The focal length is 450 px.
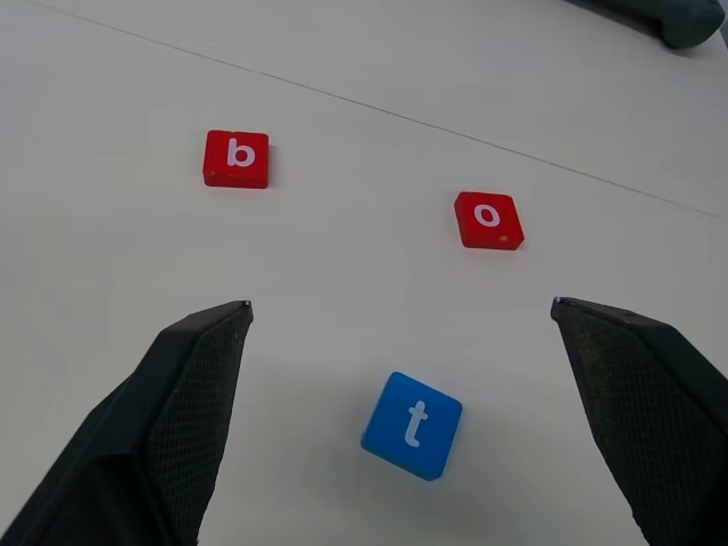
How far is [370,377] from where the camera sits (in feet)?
0.611

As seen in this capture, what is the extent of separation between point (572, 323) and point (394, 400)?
0.308 feet

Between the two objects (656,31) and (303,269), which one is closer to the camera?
(303,269)

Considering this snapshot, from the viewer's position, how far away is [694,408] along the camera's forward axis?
0.062 metres

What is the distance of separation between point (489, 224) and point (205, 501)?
19.9cm

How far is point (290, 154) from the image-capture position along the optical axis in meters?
0.250

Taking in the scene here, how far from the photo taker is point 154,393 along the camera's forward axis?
2.50 inches

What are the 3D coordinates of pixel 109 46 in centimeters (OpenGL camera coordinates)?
(-14.9, 13.7, -26.6)

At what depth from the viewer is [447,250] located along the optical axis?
234 millimetres

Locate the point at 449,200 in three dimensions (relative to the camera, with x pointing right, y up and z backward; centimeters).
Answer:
(5.2, 4.1, -25.6)

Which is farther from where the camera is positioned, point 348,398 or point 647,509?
point 348,398

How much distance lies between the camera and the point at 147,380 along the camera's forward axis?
2.60 inches

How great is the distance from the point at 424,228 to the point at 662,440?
0.180 metres

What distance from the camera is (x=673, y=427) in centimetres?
6.5

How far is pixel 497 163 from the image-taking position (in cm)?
28.3

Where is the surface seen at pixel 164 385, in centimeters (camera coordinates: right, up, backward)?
(-2.8, -1.6, -6.5)

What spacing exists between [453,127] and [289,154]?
113 mm

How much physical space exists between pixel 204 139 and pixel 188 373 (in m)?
0.203

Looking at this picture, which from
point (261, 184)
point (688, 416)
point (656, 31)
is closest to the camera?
point (688, 416)

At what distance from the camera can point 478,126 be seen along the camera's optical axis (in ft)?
0.978

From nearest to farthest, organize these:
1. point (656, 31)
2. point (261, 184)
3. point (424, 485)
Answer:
1. point (424, 485)
2. point (261, 184)
3. point (656, 31)

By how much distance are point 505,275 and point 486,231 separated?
2.5 centimetres
